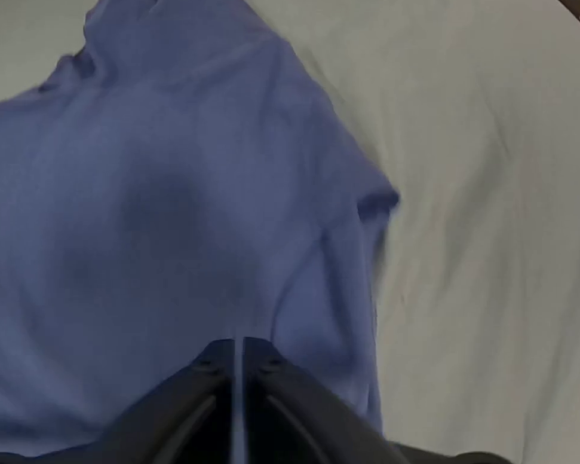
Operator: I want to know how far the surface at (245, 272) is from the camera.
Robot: 17.6 centimetres
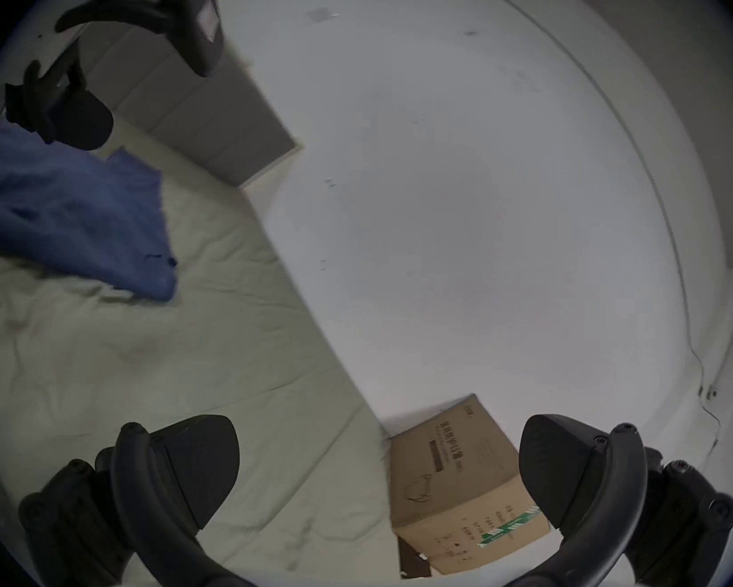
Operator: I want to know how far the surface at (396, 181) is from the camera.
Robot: 112.8 centimetres
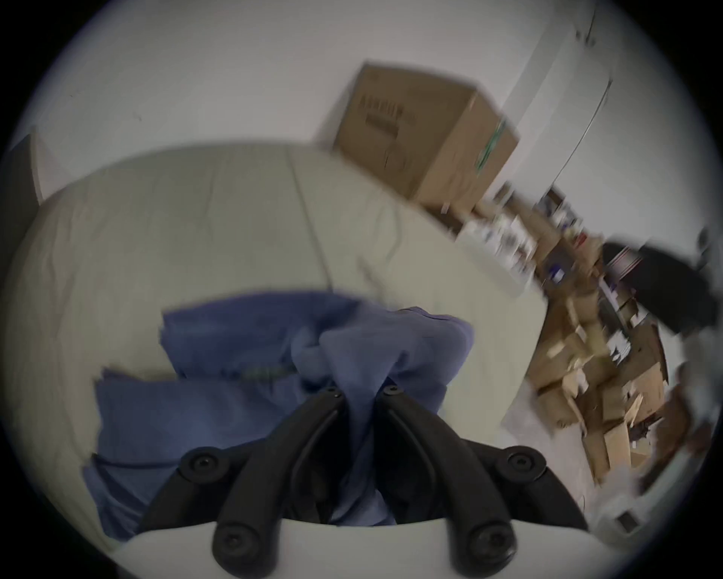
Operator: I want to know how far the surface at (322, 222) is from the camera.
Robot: 42.3 centimetres
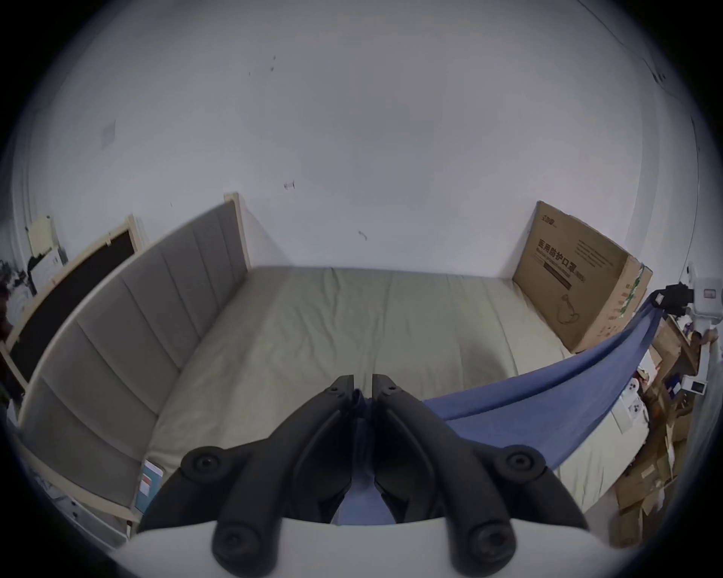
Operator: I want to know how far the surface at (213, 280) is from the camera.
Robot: 68.0 centimetres
